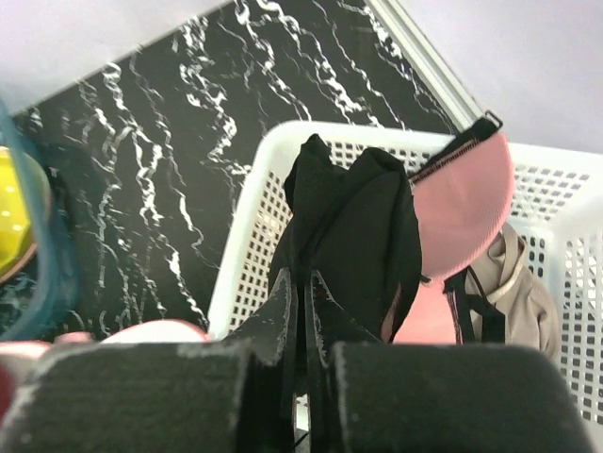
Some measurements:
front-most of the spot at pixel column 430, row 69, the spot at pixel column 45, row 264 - The spot at pixel column 45, row 264.
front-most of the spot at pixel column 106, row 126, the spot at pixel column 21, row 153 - The spot at pixel column 21, row 153.
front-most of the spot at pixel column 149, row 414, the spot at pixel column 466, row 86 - The spot at pixel column 149, row 414.
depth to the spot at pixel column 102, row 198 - 50 cm.
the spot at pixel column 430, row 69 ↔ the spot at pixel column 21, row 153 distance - 52 cm.
